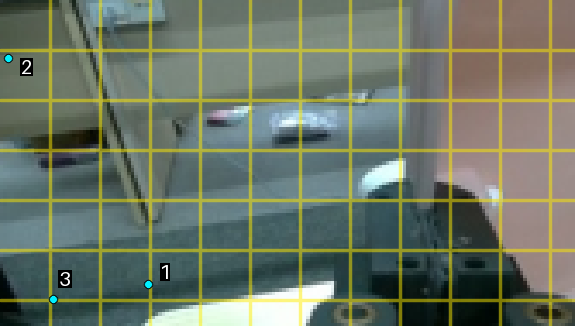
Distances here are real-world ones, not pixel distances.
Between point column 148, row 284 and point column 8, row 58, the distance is 0.65 m.
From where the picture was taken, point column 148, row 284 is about 1.43 m away.
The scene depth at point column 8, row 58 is 1.44 m.
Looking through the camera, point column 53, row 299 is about 1.44 m away.
